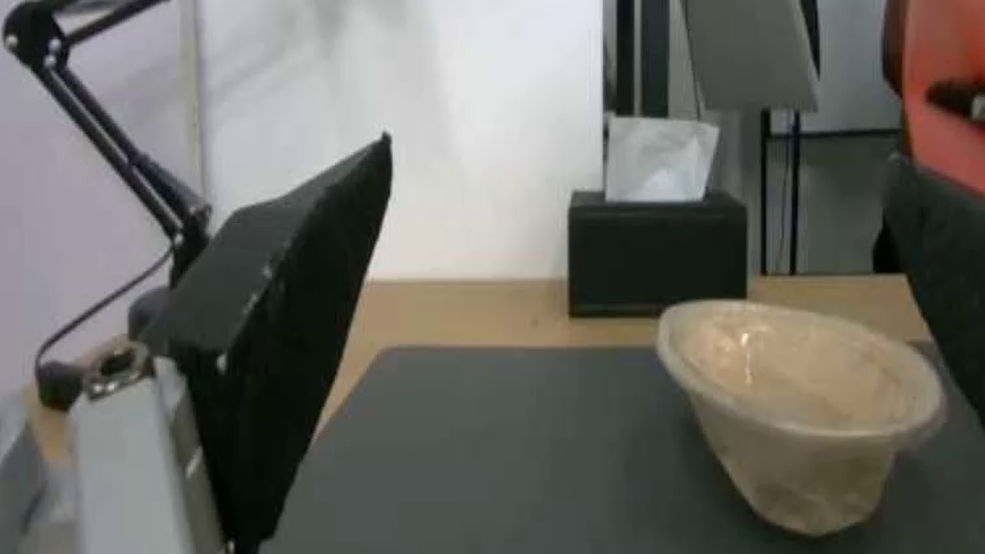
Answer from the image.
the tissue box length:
192 mm
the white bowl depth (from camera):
439 mm
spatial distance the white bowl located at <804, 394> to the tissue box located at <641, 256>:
271 mm
